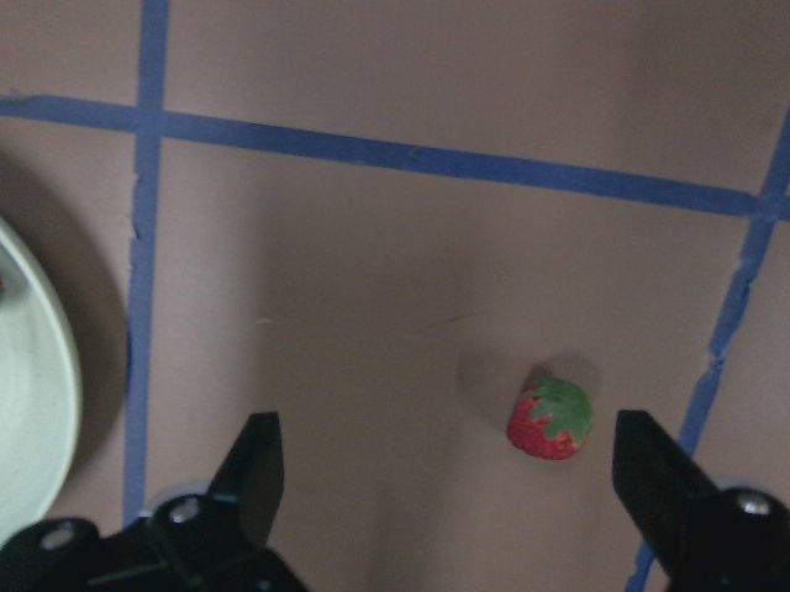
Whether the plate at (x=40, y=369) is to the gripper's right. Yes or no? Answer: No.
By how much should the gripper move forward to bring its tips level with the plate? (Unit: metres) Reply in plain English. Answer: About 0.073 m, forward only.
